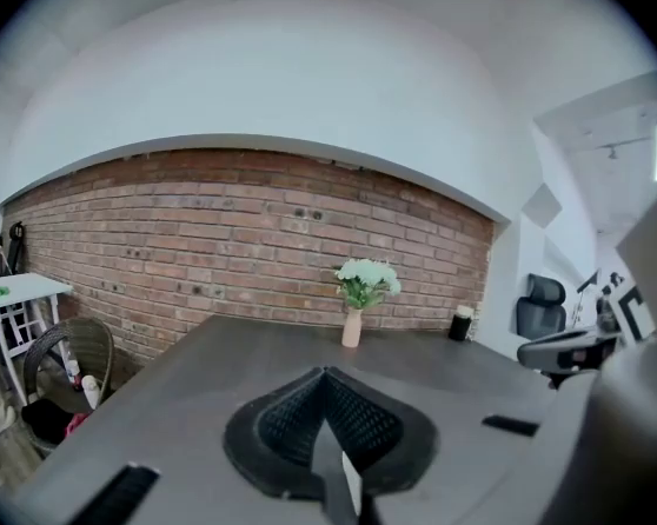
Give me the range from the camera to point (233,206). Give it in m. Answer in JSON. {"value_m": 0.642}
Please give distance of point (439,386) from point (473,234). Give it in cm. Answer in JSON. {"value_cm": 87.6}
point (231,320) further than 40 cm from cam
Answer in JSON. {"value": true}
